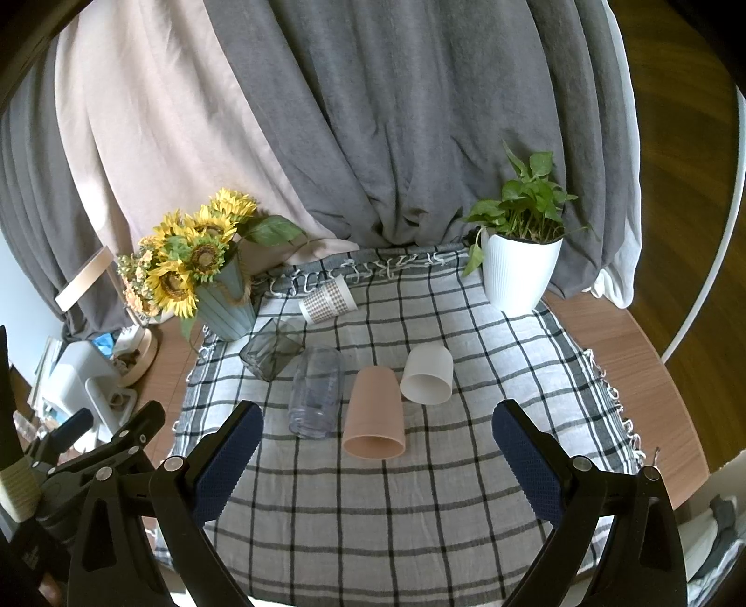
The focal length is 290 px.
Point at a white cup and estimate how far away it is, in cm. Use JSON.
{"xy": [428, 373], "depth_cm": 33.9}
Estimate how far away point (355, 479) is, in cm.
31.6
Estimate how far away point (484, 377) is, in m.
0.394
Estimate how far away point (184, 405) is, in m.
0.427
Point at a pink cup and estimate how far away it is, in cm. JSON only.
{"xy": [374, 412], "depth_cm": 31.1}
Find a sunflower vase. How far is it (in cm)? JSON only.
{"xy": [224, 299], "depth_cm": 45.6}
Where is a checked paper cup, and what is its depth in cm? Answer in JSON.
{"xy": [328, 299], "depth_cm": 49.4}
